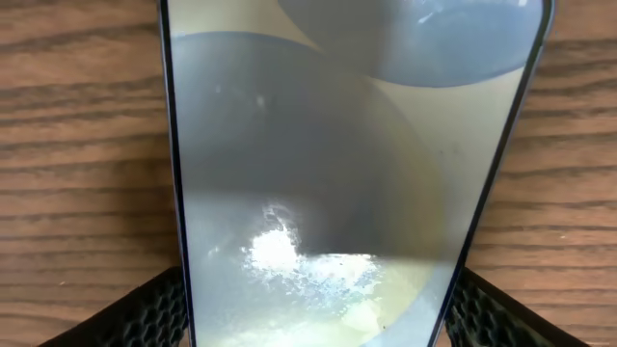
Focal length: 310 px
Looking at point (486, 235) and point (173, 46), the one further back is point (486, 235).
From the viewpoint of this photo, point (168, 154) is 8.2 centimetres away.
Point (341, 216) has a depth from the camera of 7.9 centimetres.
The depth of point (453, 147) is 7.3 centimetres.
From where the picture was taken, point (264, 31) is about 6.4 centimetres away.
